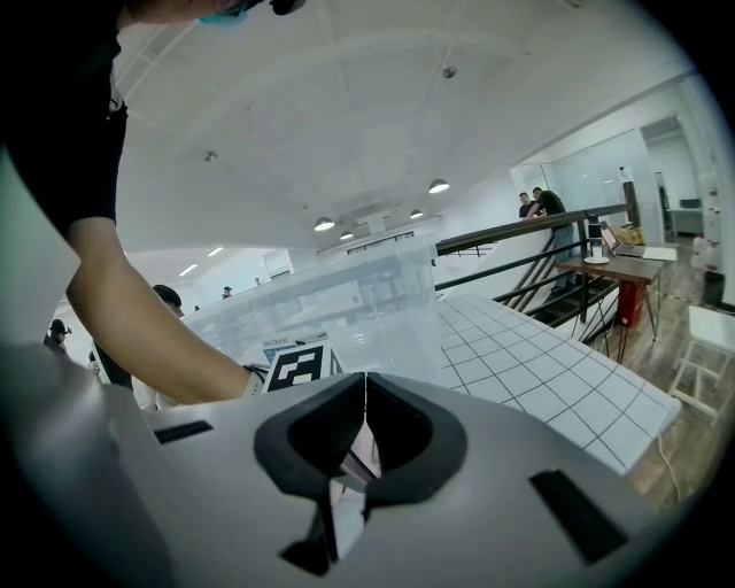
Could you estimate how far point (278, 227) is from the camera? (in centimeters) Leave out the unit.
446.9

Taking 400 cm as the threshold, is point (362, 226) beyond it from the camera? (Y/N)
Y

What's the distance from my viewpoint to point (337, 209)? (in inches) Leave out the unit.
232.7

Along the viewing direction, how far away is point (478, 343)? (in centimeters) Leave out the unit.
40.1

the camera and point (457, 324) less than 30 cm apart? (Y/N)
N

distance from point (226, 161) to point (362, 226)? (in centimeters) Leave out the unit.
539.7

